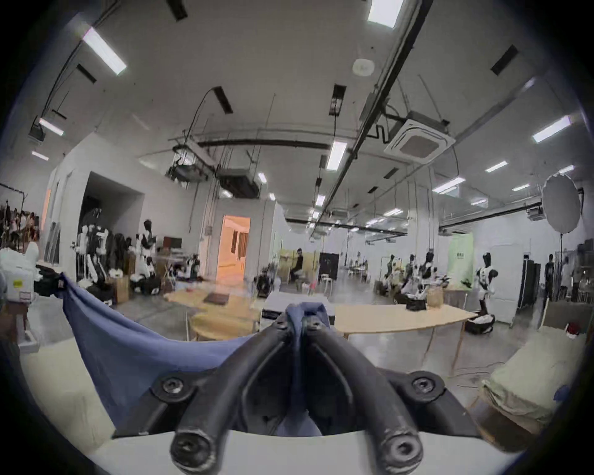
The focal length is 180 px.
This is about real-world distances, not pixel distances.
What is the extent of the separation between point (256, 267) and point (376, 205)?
6.46 metres

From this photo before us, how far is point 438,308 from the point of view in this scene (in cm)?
160.9

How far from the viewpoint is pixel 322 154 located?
20.994ft

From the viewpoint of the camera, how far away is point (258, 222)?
247.57 inches

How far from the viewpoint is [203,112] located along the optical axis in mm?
4142

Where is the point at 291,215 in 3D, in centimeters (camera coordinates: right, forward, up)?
(-29.5, 889.7, 114.0)

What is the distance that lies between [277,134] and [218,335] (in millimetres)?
5749

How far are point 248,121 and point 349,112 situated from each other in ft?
10.16

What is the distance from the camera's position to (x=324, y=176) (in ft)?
26.77

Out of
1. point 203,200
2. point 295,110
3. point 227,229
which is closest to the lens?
point 295,110

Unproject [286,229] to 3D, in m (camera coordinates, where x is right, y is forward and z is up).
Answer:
(-0.485, 8.408, 0.377)

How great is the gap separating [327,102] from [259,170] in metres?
5.12

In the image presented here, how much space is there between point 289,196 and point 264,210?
2.99m

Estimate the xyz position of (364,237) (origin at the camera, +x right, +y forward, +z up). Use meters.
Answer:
(3.145, 7.817, 0.021)

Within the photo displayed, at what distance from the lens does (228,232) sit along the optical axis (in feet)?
21.20

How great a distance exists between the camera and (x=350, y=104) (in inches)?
145.20

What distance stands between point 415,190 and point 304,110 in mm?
4854

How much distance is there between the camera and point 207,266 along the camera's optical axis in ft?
19.84

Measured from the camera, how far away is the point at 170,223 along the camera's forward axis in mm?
4695

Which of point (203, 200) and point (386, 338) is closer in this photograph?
point (386, 338)

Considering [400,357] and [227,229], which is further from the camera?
[227,229]

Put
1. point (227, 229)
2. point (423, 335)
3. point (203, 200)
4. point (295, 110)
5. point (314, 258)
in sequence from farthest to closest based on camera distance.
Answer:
point (314, 258) → point (227, 229) → point (203, 200) → point (295, 110) → point (423, 335)

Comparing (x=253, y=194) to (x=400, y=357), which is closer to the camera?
(x=400, y=357)
